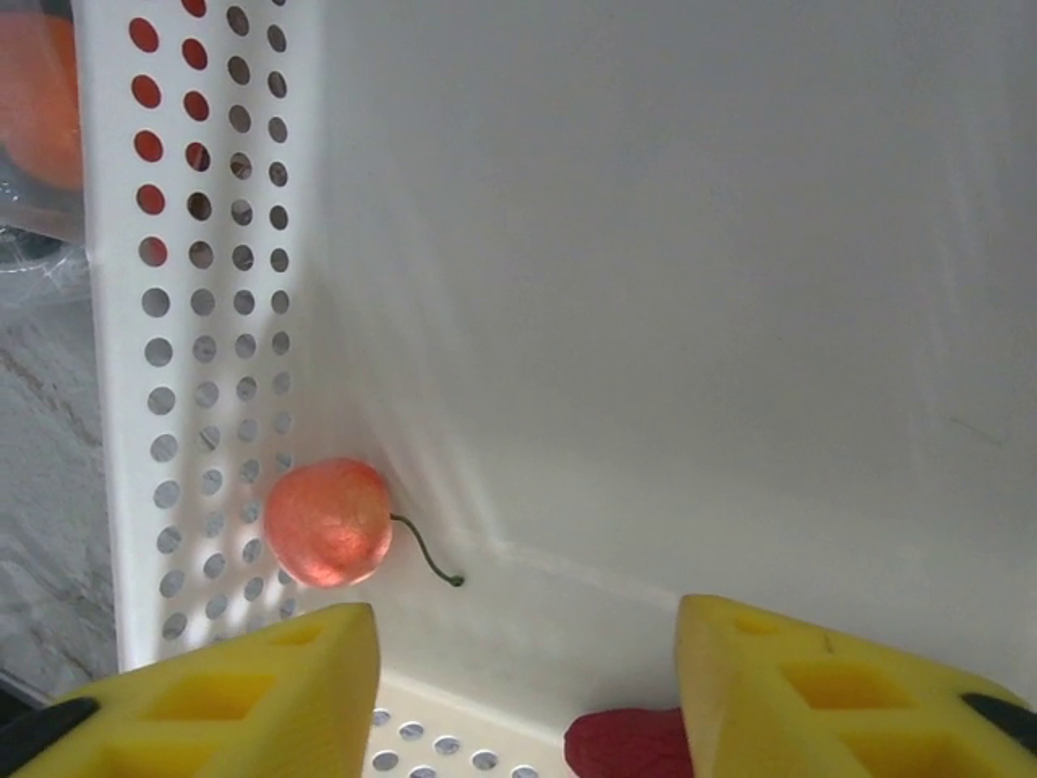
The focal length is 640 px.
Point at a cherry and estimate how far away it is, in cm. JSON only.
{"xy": [329, 521], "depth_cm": 20.4}
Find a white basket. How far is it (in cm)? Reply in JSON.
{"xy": [729, 243], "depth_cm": 17.7}
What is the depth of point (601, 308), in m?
0.195
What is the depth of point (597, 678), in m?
0.213
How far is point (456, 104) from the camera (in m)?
0.207
